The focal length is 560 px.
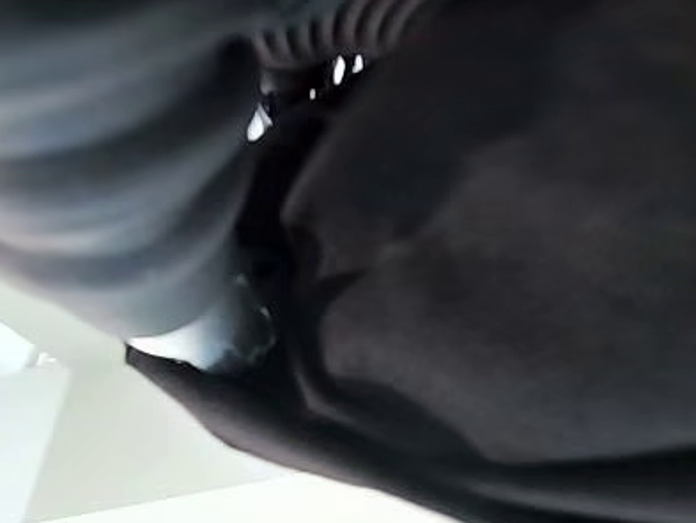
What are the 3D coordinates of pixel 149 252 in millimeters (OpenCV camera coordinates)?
(-30, -1, 84)

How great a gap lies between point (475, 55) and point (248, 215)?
0.161 ft

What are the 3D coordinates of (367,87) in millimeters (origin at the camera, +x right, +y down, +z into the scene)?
(3, -32, 109)

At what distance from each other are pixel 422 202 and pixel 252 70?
0.035 metres

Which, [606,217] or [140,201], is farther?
[606,217]

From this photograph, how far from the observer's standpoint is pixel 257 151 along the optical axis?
0.110 metres

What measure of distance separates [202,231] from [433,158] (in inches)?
1.64

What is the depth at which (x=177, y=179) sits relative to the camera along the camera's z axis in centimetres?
7.8

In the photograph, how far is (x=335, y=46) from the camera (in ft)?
0.396

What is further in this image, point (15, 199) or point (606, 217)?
point (606, 217)

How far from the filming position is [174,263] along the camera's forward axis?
0.088 m

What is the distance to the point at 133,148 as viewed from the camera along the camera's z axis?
7.3 centimetres

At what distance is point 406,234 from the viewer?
99 mm

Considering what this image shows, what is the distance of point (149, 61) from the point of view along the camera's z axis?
0.223 feet

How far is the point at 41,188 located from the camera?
0.232 ft

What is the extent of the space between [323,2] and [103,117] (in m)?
0.039

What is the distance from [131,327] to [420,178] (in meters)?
0.056

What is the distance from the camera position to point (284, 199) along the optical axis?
0.111 metres

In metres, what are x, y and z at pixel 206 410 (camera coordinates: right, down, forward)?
(-0.027, 0.028, 0.103)
